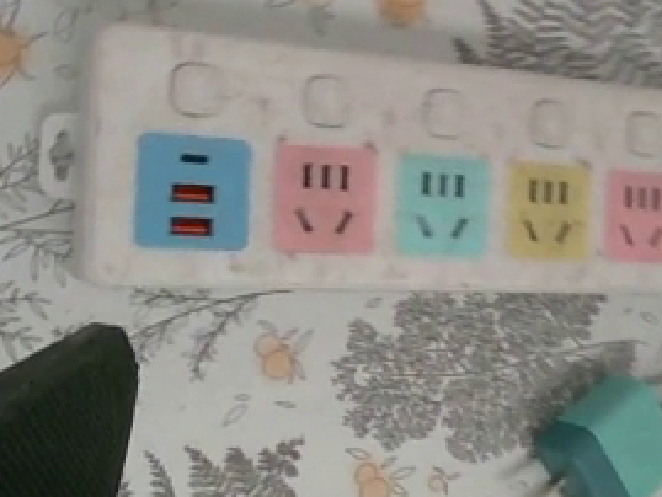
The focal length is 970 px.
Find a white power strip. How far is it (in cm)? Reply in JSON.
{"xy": [239, 163], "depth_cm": 29.6}
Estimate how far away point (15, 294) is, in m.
0.296
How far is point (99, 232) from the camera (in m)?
0.278
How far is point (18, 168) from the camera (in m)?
0.297
